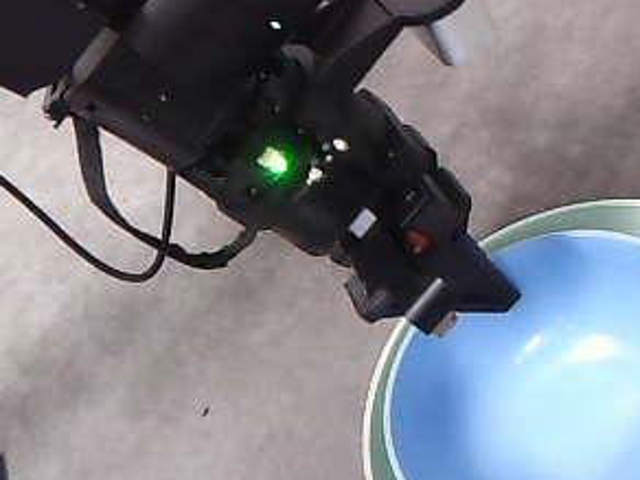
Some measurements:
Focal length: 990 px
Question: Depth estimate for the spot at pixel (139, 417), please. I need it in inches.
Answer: 20.6

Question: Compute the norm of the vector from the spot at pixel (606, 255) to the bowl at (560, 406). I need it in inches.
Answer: 2.6

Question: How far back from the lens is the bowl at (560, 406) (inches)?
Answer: 16.0

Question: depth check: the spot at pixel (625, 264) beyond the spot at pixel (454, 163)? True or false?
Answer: False

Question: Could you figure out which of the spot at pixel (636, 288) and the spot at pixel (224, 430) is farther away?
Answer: spot at pixel (224, 430)

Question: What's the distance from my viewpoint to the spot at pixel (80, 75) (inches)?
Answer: 11.6

